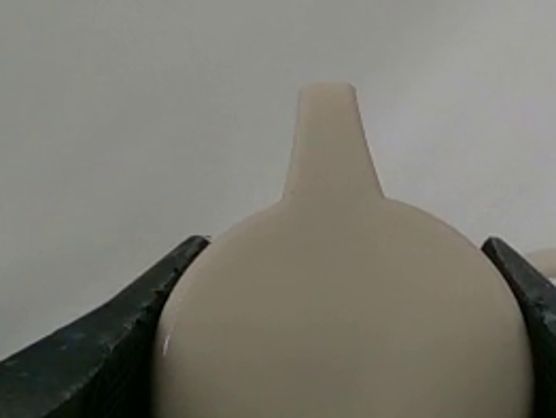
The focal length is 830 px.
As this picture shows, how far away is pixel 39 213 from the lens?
1.763 ft

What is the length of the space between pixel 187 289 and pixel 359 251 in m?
0.023

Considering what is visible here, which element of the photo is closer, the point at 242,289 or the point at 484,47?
the point at 242,289

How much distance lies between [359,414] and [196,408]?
19 millimetres

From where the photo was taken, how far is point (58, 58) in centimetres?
59.3

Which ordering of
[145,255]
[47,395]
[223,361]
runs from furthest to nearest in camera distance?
[145,255]
[223,361]
[47,395]

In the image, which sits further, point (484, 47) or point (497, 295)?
point (484, 47)

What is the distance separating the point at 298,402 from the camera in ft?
0.333

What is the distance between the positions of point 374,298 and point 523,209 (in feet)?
1.425

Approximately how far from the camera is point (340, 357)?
0.342ft

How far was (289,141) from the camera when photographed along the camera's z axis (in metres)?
0.551

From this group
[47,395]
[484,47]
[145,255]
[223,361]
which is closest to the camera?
[47,395]

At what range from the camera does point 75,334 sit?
0.103 m

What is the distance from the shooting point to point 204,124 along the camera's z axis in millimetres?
560

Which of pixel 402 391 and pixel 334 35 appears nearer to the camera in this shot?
pixel 402 391

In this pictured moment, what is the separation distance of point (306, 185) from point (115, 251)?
415 millimetres

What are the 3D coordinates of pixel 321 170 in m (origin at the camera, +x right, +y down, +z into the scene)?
(0.007, -0.006, 0.122)

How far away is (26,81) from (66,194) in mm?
97

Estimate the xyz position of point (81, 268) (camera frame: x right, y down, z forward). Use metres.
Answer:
(-0.116, 0.035, 0.518)

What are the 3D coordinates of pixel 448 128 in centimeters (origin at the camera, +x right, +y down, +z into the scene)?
(11.5, -5.4, 54.9)

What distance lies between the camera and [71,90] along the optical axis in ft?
1.901

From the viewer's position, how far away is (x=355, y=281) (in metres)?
0.111
